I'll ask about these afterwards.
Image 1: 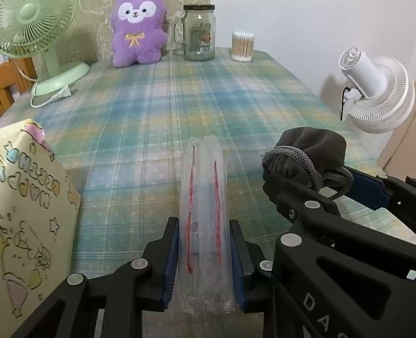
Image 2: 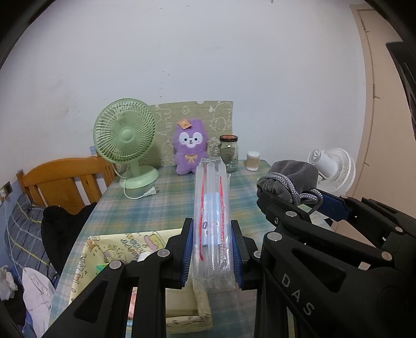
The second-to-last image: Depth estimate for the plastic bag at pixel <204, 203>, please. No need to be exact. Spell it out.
eleven centimetres

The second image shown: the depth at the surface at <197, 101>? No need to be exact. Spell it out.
sixty-one centimetres

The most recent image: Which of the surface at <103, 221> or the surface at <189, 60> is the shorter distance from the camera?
the surface at <103, 221>

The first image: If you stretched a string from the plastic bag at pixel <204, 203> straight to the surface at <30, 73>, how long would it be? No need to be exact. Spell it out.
seventy-one centimetres

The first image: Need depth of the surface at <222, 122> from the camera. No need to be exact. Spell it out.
twenty-eight centimetres

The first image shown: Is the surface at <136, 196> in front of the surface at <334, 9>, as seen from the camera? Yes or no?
yes

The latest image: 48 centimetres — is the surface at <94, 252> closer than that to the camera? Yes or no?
yes

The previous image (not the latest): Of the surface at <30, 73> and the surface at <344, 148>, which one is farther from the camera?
the surface at <30, 73>

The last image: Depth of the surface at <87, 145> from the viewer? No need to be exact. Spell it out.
fifty-nine centimetres

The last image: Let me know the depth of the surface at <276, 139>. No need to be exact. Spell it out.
seventy-four centimetres

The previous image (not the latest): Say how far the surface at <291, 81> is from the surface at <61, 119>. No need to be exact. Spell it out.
forty-four centimetres

